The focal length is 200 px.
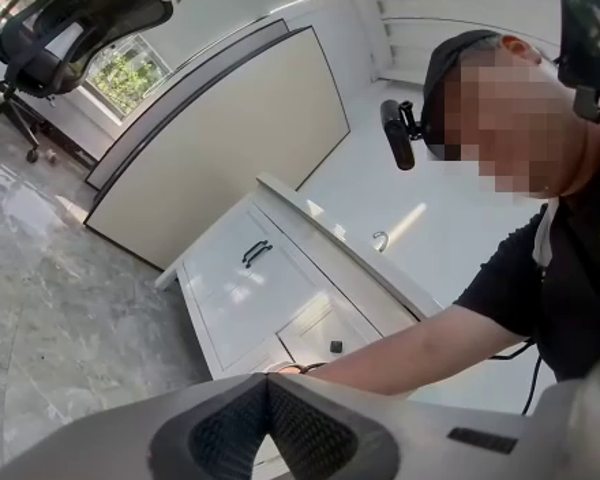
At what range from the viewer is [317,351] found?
51.7 centimetres

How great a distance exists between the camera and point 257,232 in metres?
0.841

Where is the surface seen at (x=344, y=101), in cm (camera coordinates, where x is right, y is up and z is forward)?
(48.4, 143.4, 200.5)

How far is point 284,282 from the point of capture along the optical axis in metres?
0.669

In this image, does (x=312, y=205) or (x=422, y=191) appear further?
(x=422, y=191)

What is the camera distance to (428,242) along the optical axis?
105.6 centimetres

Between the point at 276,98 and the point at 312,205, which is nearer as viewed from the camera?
the point at 312,205

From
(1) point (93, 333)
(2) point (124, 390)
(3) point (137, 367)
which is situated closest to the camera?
(2) point (124, 390)

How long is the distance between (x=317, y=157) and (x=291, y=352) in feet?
4.951

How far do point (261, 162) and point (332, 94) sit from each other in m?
0.852

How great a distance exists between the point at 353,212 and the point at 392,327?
0.940m

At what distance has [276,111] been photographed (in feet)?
4.046

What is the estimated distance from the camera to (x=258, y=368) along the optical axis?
532mm

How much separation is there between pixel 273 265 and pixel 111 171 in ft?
4.084

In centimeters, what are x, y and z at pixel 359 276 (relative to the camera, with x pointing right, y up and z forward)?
(17.6, -10.3, 59.9)

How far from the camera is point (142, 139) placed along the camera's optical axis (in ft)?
3.416

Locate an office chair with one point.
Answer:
(59, 23)

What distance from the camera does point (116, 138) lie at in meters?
1.055
